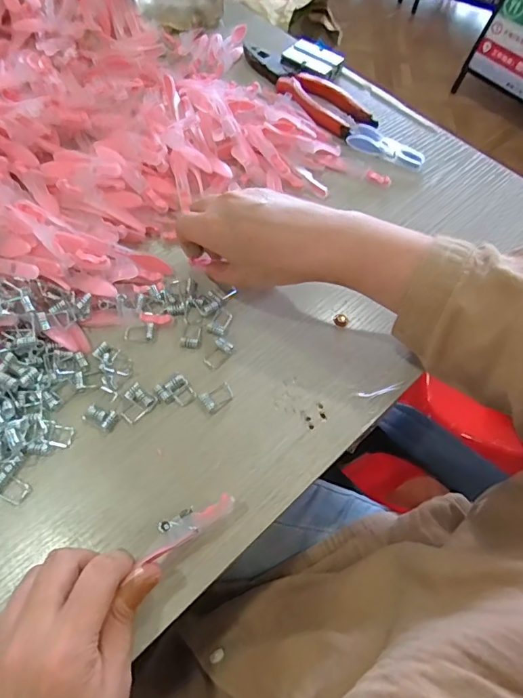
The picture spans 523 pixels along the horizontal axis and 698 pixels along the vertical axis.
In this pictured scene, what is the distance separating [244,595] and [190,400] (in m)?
0.162

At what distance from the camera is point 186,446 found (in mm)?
315

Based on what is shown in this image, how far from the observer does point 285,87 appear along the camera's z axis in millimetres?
505

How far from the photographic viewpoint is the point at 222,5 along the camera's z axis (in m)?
0.573

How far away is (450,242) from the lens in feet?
0.967

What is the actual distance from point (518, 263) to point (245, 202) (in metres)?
0.177

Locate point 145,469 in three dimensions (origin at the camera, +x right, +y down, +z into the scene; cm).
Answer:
(-7.7, 8.0, 30.7)

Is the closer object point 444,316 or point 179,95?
point 444,316

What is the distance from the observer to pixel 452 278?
280 mm

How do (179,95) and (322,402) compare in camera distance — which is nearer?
(322,402)

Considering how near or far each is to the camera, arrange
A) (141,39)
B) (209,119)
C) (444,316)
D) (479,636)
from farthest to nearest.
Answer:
(141,39) → (209,119) → (444,316) → (479,636)

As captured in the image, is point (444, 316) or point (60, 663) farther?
point (444, 316)

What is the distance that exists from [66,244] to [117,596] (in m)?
0.252

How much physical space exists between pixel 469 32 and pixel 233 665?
2.796 m

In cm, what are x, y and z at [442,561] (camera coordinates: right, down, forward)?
(10.8, 12.7, 27.5)

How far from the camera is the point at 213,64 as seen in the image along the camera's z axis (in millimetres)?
531

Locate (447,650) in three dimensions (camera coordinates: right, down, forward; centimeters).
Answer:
(7.8, 12.7, 19.4)

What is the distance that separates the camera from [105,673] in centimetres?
22.0

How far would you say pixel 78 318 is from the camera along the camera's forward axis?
0.353 m

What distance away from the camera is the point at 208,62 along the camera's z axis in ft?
1.741

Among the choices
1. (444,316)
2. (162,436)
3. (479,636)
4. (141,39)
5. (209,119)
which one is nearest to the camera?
(479,636)

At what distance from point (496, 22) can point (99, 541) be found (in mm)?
2036

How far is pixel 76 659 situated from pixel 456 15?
291.1cm
